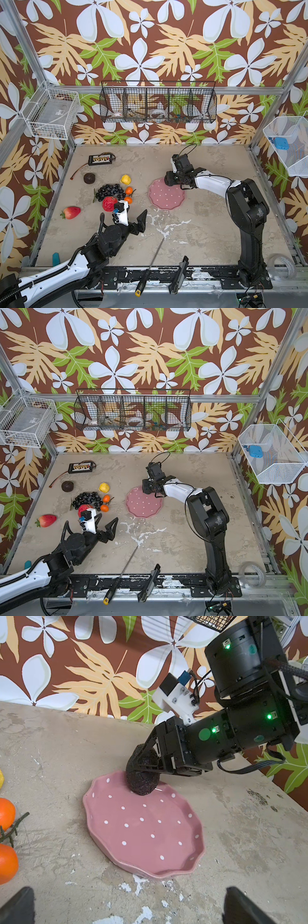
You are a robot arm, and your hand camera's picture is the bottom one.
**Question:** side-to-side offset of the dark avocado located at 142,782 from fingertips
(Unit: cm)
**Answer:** right by 3 cm

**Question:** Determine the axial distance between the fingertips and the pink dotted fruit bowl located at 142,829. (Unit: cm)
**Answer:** approximately 19 cm

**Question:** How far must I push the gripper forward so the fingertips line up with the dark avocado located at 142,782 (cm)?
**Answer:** approximately 25 cm

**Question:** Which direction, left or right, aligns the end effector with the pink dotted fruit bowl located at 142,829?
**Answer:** right

